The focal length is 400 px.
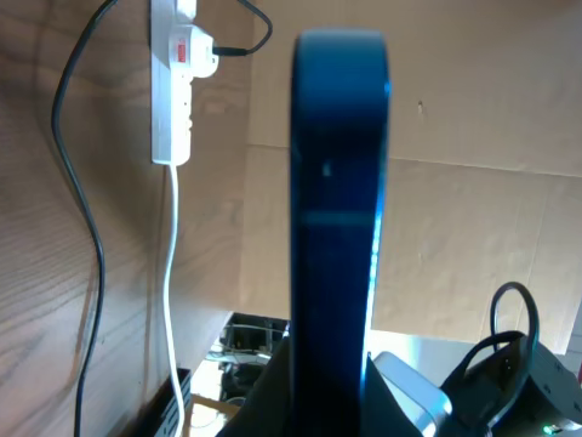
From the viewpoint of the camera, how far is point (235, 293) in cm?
97.0

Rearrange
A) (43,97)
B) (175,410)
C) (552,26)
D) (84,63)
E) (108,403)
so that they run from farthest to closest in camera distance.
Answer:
(552,26), (175,410), (108,403), (84,63), (43,97)

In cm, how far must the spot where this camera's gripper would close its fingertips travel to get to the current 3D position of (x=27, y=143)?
28.4

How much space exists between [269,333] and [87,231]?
292.6 centimetres

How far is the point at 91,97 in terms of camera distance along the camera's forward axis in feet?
1.148

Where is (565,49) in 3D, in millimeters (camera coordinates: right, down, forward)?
(548, -338, 735)

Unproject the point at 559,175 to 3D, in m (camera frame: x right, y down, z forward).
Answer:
(0.568, -0.091, 0.783)

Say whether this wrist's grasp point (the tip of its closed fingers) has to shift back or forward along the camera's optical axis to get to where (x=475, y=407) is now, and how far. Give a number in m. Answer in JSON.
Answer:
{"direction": "forward", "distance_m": 0.128}

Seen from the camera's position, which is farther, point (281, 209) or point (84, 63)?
point (281, 209)

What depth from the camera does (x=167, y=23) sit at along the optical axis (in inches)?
16.69

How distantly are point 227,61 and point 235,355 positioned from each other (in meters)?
2.740

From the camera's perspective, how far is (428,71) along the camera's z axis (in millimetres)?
793

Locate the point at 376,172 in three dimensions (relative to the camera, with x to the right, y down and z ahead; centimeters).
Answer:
(1.1, -0.6, 4.9)

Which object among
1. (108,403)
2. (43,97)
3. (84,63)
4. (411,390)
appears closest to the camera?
(411,390)

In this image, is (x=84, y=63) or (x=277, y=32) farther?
(x=277, y=32)

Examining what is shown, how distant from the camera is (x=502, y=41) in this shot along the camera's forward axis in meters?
0.756

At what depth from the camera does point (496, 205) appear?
32.35 inches

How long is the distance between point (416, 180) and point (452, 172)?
79 millimetres

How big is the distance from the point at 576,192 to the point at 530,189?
9.5 cm

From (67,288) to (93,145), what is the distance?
12.5 cm

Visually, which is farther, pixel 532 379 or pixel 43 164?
pixel 43 164

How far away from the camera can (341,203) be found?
0.164 ft

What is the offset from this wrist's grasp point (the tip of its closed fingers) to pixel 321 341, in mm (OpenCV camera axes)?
(-2, -15, -36)

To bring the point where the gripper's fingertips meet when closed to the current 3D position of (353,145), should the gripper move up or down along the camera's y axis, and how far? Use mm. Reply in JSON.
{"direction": "up", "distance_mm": 43}

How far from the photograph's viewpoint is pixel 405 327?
3.009 ft

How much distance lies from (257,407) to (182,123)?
17.84 inches

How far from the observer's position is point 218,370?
3110mm
